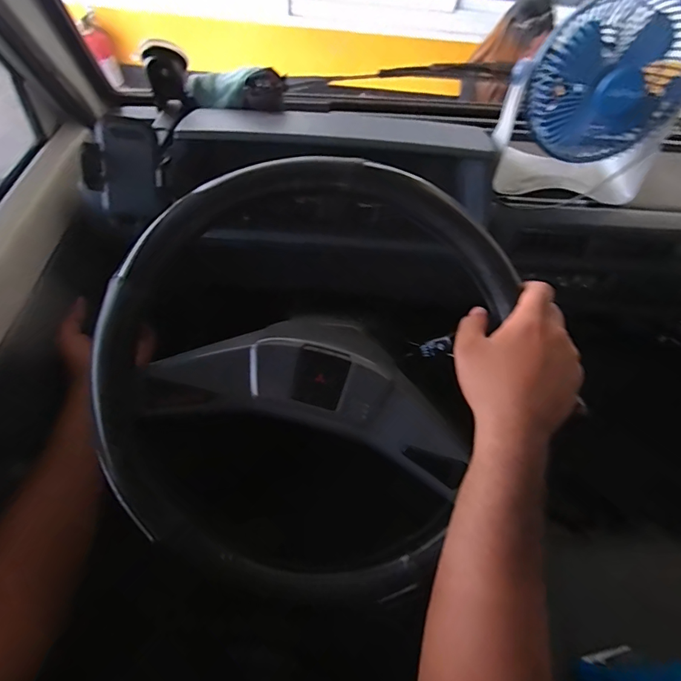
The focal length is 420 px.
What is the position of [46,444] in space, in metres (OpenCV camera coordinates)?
(-0.307, 0.109, 0.433)

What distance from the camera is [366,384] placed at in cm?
39.7

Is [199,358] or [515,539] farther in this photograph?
[199,358]

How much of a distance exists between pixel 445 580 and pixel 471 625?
3.4 centimetres

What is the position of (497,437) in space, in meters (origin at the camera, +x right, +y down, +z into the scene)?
(0.122, 0.075, 0.322)

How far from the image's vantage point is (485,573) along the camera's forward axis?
12.23 inches

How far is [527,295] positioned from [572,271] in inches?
12.19

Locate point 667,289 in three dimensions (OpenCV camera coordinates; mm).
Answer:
(467, -72, 592)

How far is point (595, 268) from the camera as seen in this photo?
595mm

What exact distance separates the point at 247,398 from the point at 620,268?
1.771ft

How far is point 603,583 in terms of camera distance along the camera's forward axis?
68.1 centimetres

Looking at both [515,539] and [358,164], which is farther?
[358,164]

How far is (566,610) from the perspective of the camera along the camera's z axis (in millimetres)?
694

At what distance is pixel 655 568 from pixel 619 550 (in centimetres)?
5.3

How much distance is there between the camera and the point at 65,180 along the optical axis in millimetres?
532

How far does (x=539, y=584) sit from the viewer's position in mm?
312

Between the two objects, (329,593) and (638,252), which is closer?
(329,593)

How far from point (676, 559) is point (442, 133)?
71.9 cm

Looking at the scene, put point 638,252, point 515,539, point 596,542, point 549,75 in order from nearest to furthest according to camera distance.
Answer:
1. point 515,539
2. point 549,75
3. point 638,252
4. point 596,542

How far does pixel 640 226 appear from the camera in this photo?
525 mm

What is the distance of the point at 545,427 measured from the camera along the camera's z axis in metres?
0.328

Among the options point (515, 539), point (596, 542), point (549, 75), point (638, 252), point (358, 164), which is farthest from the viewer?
point (596, 542)

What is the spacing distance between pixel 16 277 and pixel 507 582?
565mm
